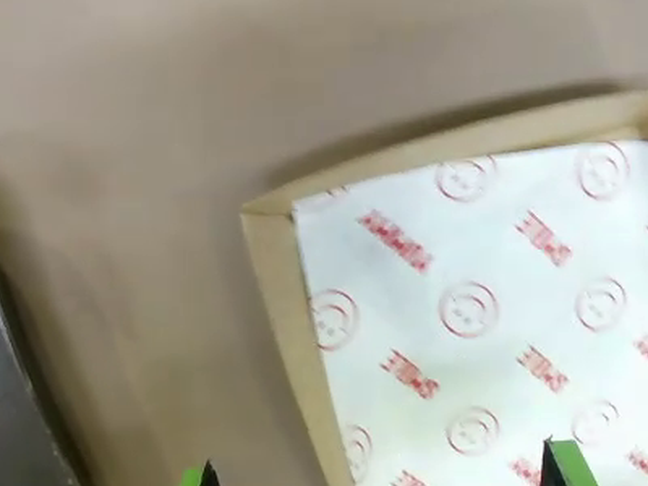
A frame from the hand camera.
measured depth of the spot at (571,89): 16.3 cm
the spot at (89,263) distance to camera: 18.2 cm
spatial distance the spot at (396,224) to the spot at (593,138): 6.7 cm
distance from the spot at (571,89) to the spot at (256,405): 14.2 cm
